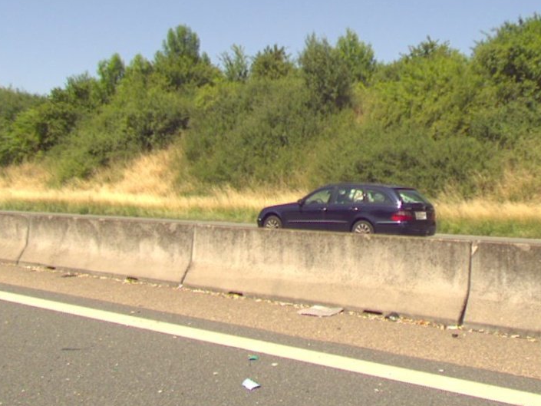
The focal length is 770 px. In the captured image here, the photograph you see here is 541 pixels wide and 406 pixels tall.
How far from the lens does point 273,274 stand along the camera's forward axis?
29.5 feet

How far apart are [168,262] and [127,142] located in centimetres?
4052

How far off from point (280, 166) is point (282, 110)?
405cm

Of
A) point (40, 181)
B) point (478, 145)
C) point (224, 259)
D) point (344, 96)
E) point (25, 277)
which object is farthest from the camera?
point (40, 181)

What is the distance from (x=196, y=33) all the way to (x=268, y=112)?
24148 mm

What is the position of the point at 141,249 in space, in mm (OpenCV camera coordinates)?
(-1780, 618, 10729)

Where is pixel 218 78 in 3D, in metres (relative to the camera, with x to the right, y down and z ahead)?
(-3.63, -8.51, 53.43)

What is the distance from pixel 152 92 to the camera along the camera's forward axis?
52904mm

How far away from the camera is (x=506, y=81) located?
33170 mm

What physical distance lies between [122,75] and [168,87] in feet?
37.2

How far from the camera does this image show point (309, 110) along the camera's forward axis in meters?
40.9

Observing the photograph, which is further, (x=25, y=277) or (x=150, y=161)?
(x=150, y=161)

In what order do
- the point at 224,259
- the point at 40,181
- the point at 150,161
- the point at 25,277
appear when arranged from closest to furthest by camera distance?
the point at 224,259 → the point at 25,277 → the point at 150,161 → the point at 40,181

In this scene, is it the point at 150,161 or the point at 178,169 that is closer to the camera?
the point at 178,169

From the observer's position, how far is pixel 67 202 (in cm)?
4295

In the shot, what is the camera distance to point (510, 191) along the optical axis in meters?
28.9

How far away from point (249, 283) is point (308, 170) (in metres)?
27.9

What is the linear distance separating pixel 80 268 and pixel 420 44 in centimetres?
3759

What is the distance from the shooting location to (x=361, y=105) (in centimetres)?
4167

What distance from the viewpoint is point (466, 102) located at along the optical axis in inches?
1316

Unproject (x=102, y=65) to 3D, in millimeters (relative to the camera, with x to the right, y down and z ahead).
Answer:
(-14868, -11901, 67895)

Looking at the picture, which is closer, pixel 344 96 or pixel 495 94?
pixel 495 94

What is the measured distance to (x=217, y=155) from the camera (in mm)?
41167
